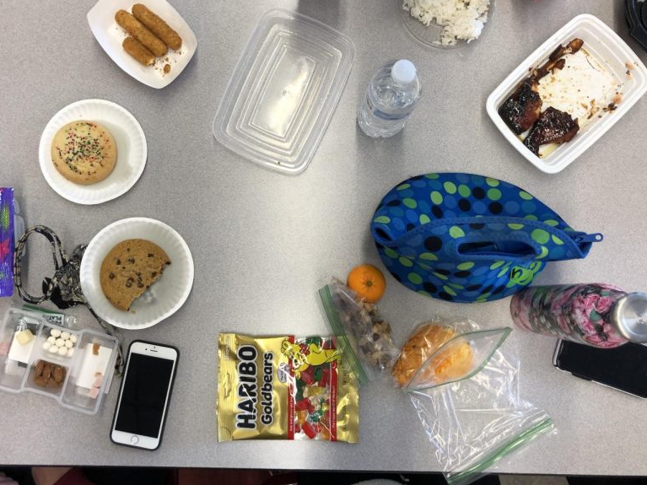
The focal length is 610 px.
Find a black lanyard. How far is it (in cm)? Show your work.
Location: (60, 282)
Endpoints: (23, 234), (122, 366)
Apparent span = √((122 − 23)² + (366 − 234)²) = 165 px
Real span ≈ 21.1 cm
Depth = focal length × real span / apparent span = 610 × 21.1 / 165 = 78.0 cm
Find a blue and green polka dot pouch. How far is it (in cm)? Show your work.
Location: (470, 237)
Endpoints: (370, 229), (598, 240)
Apparent span = √((598 − 370)² + (240 − 229)²) = 228 px
Real span ≈ 28.0 cm
Depth = focal length × real span / apparent span = 610 × 28.0 / 228 = 74.9 cm
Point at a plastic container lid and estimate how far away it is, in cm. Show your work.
Location: (283, 91)
Endpoints: (253, 160), (315, 20)
Apparent span = √((315 − 253)² + (160 − 20)²) = 153 px
Real span ≈ 21.2 cm
Depth = focal length × real span / apparent span = 610 × 21.2 / 153 = 84.5 cm
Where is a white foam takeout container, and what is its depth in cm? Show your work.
Location: (606, 56)
Endpoints: (518, 151), (622, 41)
Apparent span = √((622 − 518)² + (151 − 41)²) = 151 px
Real span ≈ 20.5 cm
Depth = focal length × real span / apparent span = 610 × 20.5 / 151 = 82.8 cm
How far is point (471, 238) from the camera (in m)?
0.70
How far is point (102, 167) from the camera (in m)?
0.80
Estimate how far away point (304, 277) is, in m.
0.81
